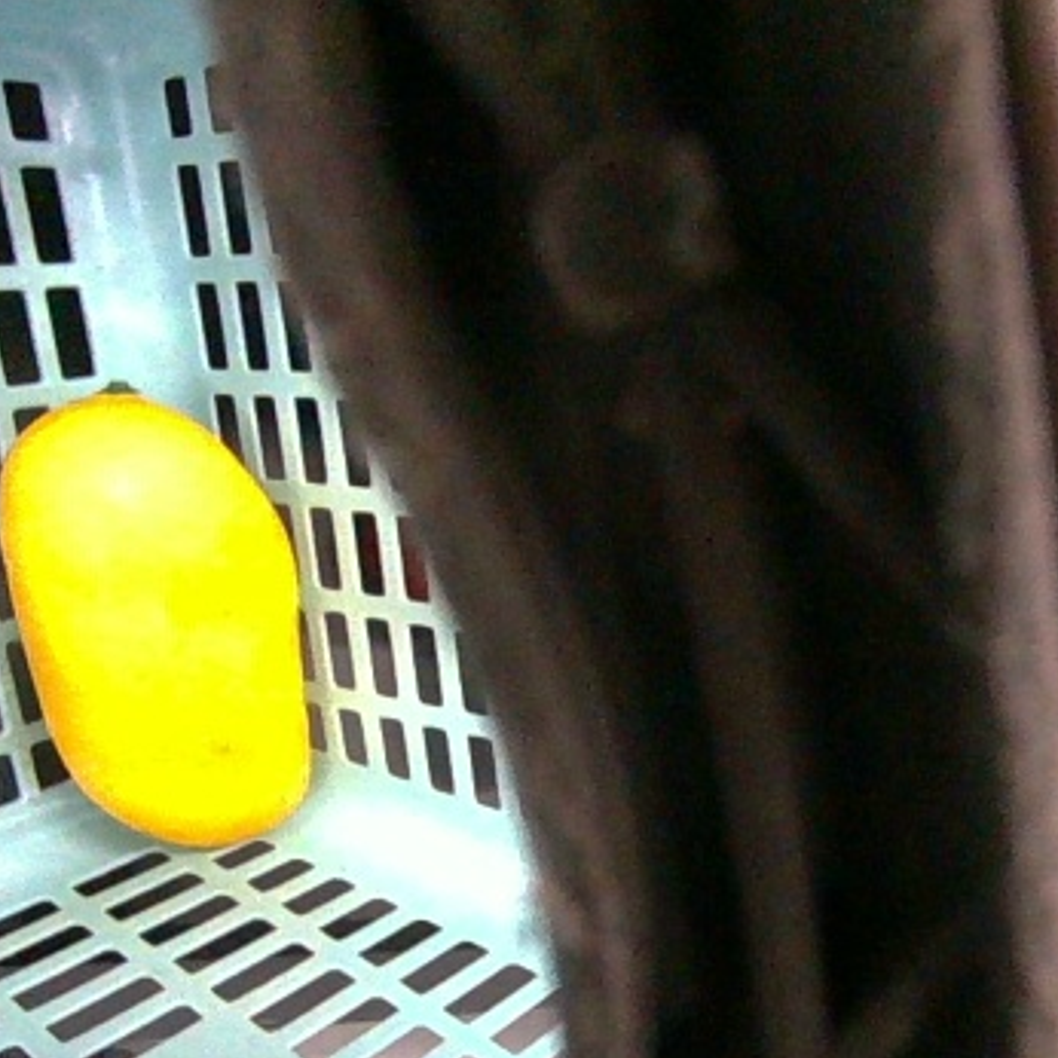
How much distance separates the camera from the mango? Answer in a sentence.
The mango lies at roughly 26.9 cm from the camera.
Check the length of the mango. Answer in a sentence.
At its longest, the mango measures roughly 10.8 cm.
